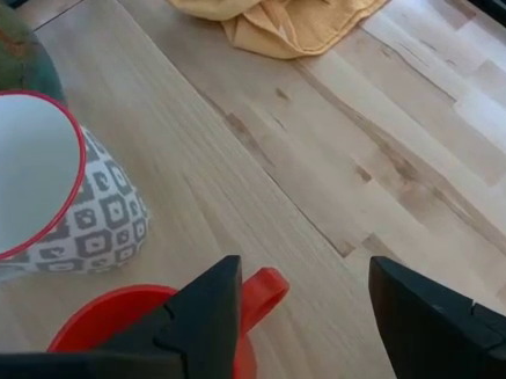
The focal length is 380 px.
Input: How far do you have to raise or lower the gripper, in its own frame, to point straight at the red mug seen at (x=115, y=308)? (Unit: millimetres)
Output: down by 46
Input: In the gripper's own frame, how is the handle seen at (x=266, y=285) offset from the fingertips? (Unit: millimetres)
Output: left by 17, down by 40 and forward by 55
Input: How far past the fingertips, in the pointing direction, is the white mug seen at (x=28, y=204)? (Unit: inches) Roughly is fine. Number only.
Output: 3
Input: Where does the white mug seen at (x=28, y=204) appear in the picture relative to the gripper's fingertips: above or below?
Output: above
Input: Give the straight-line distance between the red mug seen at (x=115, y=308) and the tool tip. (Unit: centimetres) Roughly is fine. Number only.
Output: 11
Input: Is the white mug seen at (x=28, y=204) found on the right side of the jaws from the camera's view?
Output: no
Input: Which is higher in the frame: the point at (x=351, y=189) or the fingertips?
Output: the point at (x=351, y=189)
